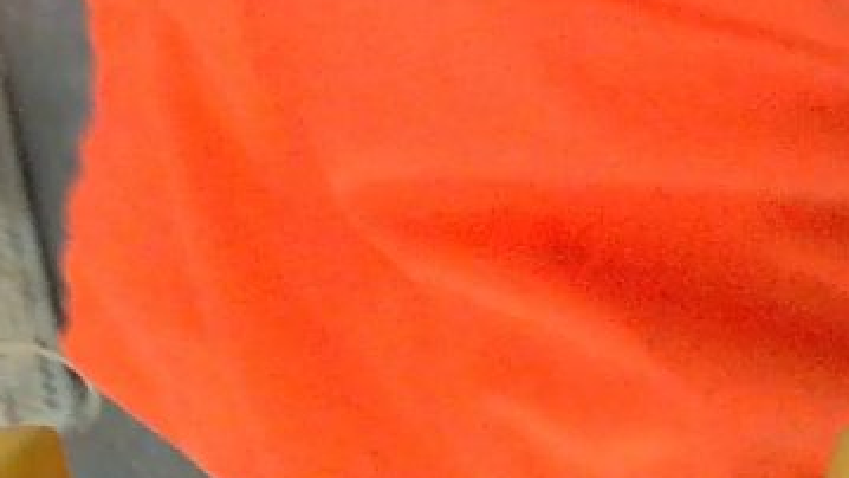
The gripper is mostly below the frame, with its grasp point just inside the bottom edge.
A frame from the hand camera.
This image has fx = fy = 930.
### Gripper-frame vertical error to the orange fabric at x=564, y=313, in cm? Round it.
down 9 centimetres

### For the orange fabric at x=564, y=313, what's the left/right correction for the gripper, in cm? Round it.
right 3 centimetres

